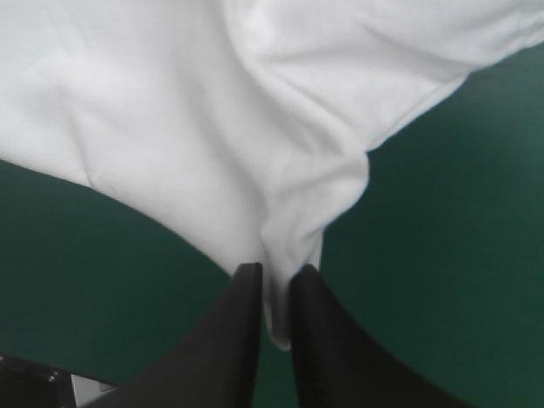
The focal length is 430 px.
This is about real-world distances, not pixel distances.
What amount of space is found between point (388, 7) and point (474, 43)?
26mm

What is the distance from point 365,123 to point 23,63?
0.403 feet

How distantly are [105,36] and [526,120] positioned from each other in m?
0.14

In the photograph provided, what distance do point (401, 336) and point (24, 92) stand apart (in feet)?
0.56

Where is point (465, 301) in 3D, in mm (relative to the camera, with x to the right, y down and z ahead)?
(71, 36, 162)

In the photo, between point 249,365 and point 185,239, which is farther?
point 185,239

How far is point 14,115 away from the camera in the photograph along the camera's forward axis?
6.41 inches

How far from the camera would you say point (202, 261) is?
0.590ft

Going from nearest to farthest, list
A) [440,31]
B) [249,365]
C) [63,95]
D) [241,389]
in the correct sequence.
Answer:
[241,389] < [249,365] < [440,31] < [63,95]

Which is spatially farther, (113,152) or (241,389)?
(113,152)

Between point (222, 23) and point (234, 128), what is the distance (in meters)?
0.03

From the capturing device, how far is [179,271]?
7.32 inches

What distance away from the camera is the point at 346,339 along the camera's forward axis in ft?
0.27

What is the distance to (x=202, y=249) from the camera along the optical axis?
0.563 feet

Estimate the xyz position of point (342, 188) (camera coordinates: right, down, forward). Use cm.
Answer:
(2.3, -0.5, 13.9)

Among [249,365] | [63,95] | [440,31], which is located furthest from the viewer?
[63,95]

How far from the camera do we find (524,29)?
0.12 metres

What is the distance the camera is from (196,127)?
14.9cm

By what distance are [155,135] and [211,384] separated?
0.353 feet

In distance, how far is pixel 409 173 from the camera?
145 mm

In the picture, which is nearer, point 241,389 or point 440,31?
point 241,389

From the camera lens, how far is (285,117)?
13.7cm

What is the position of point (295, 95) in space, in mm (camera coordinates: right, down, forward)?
(7, -34, 133)
